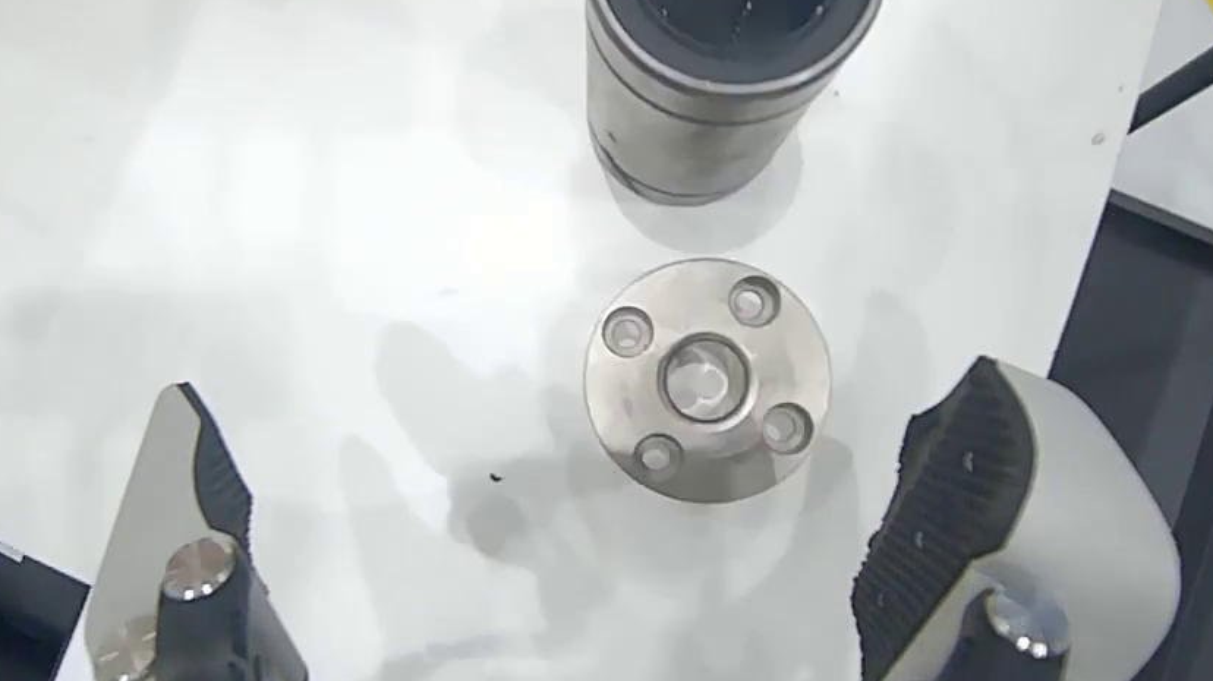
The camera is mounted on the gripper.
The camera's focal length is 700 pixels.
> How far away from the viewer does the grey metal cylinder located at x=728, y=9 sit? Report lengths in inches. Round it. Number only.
6
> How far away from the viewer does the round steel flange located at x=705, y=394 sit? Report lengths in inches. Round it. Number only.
7
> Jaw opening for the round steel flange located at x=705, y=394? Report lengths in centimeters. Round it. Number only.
6
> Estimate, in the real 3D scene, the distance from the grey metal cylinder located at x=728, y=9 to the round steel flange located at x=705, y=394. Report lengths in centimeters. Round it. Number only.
9
